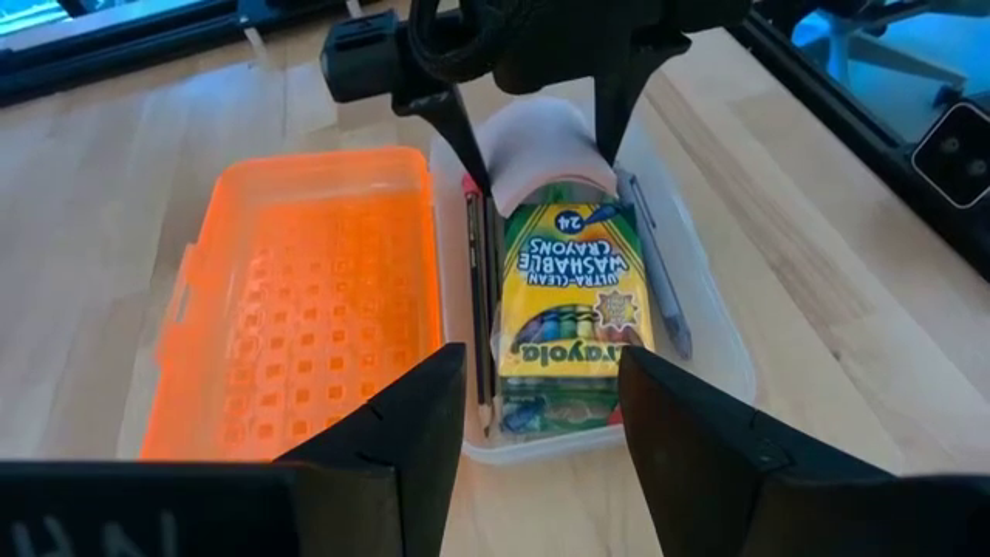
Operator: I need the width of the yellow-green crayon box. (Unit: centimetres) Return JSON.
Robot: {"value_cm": 6.9}
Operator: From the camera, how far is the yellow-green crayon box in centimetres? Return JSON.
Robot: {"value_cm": 23.9}
